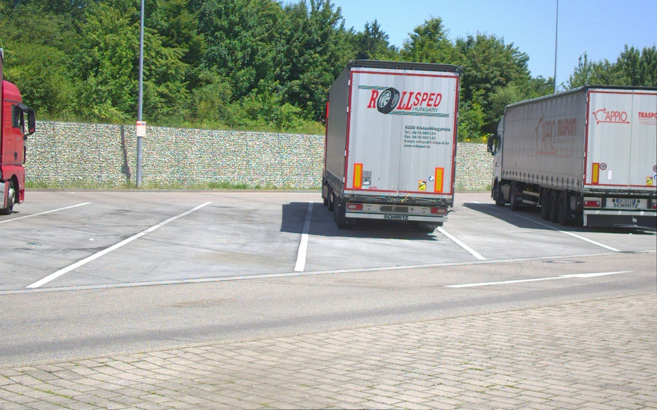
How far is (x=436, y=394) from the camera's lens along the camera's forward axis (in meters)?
7.68

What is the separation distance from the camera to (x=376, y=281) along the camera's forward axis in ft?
56.4

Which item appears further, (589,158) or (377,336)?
(589,158)

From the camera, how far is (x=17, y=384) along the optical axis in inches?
297

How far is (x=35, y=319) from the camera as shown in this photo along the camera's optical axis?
12.1 meters

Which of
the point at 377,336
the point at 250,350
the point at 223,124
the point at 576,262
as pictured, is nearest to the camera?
the point at 250,350

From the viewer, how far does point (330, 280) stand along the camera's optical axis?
687 inches

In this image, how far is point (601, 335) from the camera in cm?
1065

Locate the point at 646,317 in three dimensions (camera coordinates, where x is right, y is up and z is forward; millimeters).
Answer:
(3303, -1194, 12101)

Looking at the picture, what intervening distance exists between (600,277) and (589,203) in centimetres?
1437

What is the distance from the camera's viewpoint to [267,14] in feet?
194

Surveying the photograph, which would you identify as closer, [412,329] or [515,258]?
[412,329]

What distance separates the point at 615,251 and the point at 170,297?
1373cm

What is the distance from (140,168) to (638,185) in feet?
76.0

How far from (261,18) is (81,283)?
139 ft

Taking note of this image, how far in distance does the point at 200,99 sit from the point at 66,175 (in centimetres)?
960

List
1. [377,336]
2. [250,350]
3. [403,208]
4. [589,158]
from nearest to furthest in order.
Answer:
[250,350], [377,336], [403,208], [589,158]

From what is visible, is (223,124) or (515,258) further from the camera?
(223,124)

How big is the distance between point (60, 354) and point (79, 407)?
2.69 meters

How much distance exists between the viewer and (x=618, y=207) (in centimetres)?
3215

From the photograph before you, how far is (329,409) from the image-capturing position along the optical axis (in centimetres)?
713

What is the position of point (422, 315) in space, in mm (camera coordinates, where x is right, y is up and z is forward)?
(1048, -1237, 12755)

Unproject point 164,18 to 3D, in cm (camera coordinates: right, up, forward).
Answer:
(-752, 846, 5457)
